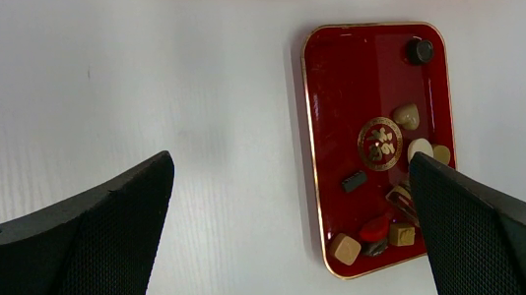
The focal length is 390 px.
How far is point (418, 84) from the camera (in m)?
0.415
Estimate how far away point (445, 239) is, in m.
0.116
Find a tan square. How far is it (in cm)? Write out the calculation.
Location: (402, 231)
Edge pixels: (389, 235), (414, 235)
Size in pixels = 414 - 389 = 25 px
Actual size ~ 2.6 cm
Distance = focal length * actual size / size in pixels = 390 * 2.6 / 25 = 40.6 cm
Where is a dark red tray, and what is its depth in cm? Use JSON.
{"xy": [359, 74], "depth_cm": 38.6}
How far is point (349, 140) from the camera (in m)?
0.381
